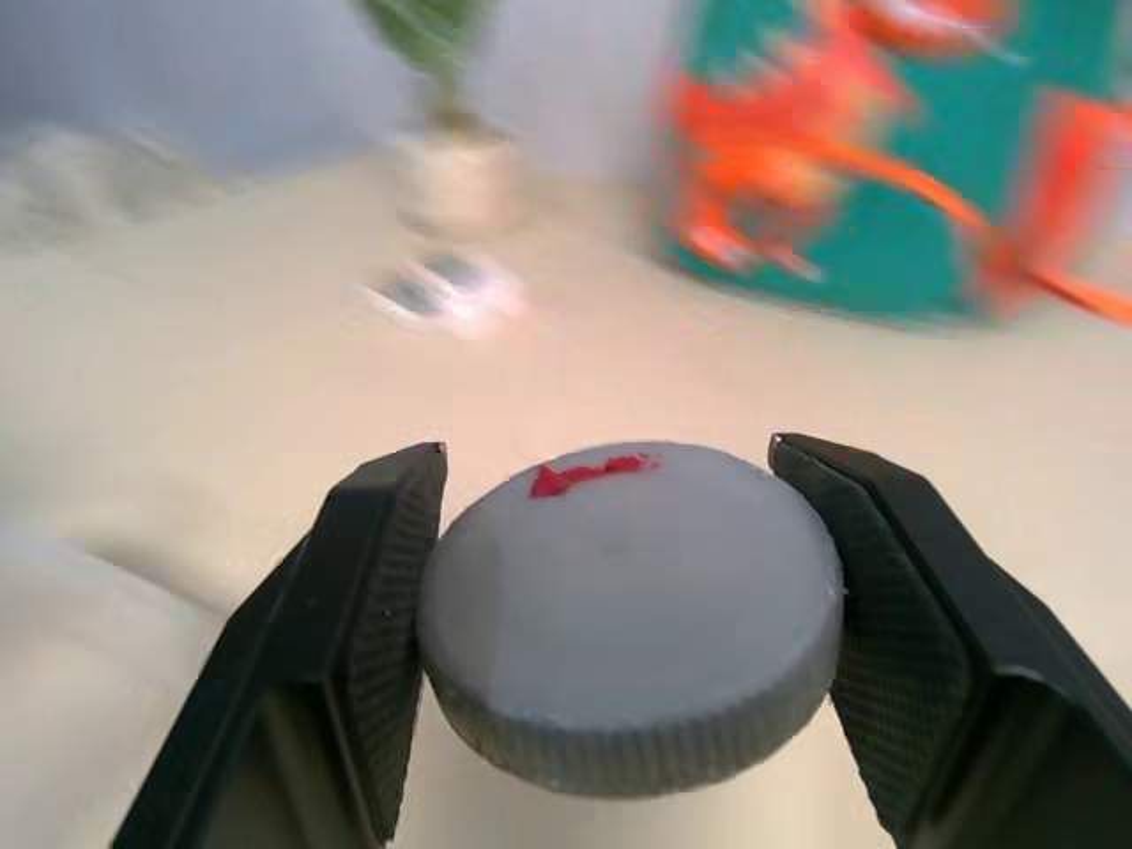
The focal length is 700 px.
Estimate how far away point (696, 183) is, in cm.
46.0
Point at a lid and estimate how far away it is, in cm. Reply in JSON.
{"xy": [628, 611], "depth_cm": 6.9}
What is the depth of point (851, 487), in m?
0.075
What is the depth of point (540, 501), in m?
0.086
